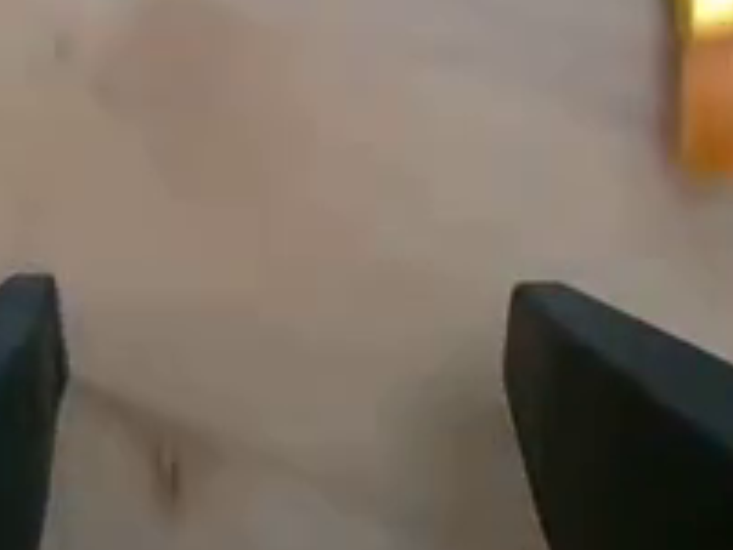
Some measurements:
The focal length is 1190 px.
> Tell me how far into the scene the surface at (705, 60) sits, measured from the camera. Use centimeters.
I'd say 12.4 centimeters.
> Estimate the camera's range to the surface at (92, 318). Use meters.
About 0.109 meters from the camera.
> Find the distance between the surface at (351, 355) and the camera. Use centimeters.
Roughly 11.1 centimeters from the viewpoint.
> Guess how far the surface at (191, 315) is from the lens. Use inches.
Estimated at 4.3 inches.
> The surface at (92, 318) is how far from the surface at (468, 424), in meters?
0.036 meters or so.
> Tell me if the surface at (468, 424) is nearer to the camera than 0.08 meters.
no
